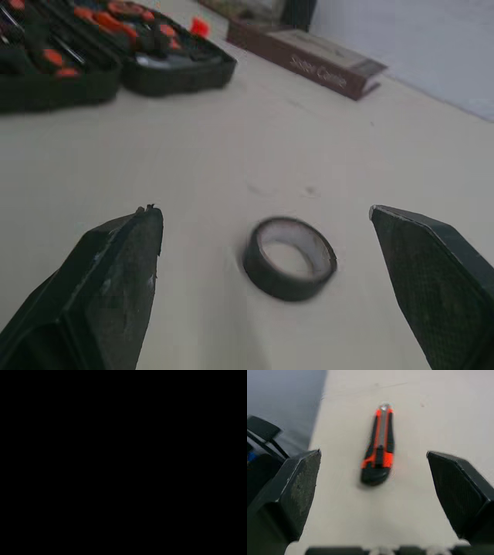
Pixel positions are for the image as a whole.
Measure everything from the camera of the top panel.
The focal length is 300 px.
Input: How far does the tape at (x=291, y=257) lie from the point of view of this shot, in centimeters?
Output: About 18.2 cm
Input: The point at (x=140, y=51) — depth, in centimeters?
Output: About 35.2 cm
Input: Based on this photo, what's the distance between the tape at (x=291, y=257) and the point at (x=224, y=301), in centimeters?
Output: About 4.9 cm
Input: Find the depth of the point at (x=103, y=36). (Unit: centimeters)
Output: About 32.0 cm
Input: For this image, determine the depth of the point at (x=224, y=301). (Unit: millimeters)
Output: About 155 mm
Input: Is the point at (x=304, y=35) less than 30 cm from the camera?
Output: No
